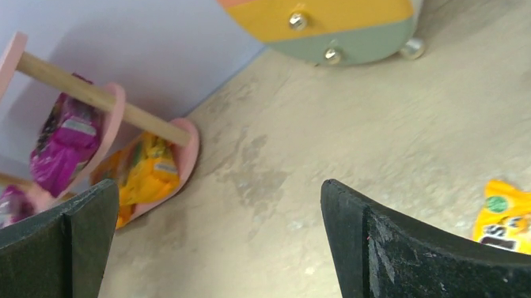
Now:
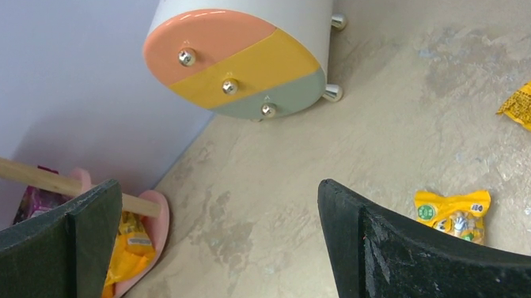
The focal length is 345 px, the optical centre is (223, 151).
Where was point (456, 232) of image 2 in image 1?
[529, 234]
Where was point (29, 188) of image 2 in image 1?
[63, 95]
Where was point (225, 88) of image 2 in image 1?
[292, 22]
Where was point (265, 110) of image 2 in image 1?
[329, 54]
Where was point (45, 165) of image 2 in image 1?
[80, 74]
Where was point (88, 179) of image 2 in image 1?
[123, 95]
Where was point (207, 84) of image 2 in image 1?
[272, 13]
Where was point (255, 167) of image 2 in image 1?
[300, 116]
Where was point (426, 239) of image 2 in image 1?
on the gripper
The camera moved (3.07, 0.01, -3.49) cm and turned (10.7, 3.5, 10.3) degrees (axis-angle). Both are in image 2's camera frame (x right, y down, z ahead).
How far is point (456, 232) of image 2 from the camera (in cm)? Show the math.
Same point in image 1: (529, 234)
Lens distortion: too large to triangulate
Estimated depth ≈ 30.9 cm
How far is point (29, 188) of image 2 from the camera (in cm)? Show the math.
Same point in image 1: (63, 95)
Lens distortion: small
With the camera's turn undone = (63, 95) rotated by (-10.7, -3.5, -10.3) degrees = (36, 191)
Parallax in x = 36 - 29 = 7 px, too small to triangulate
Estimated depth ≈ 58.5 cm
